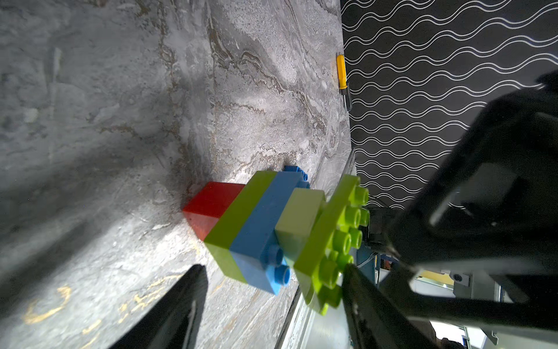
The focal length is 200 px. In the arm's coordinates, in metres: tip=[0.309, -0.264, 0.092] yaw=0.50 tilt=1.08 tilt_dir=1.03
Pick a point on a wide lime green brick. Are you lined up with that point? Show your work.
Wide lime green brick: at (329, 241)
Spot straight below the gripper: (275, 275)
Offset right in the picture ≈ 0.003 m
Offset up in the picture ≈ 0.020 m
Picture right, in the arm's axes = (cos(yaw), sin(yaw)) = (cos(0.50), sin(0.50)) = (0.878, 0.479)
Picture up, in the arm's axes = (-sin(yaw), cos(yaw)) = (-0.479, 0.878)
Move = offset right · picture right + offset up · picture up = 0.003 · (0.878, 0.479) + 0.020 · (-0.479, 0.878) = (-0.007, 0.019) m
New position = tip + move = (0.309, -0.264) + (-0.007, 0.019) = (0.302, -0.245) m
Length of the move = √((-0.007)² + 0.019²) = 0.02025 m
Lined up (within 0.02 m)? 0.02025 ≥ 0.02, so no
